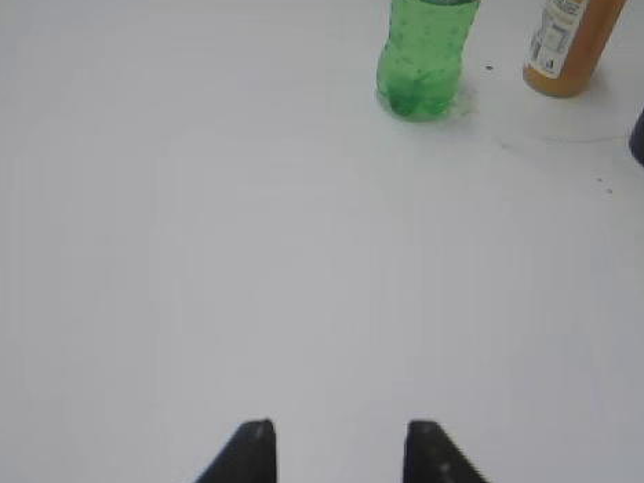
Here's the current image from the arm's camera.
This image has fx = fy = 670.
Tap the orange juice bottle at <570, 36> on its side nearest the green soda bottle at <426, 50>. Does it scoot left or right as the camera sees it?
Right

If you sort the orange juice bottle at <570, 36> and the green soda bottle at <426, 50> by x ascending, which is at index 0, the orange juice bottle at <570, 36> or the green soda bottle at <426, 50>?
The green soda bottle

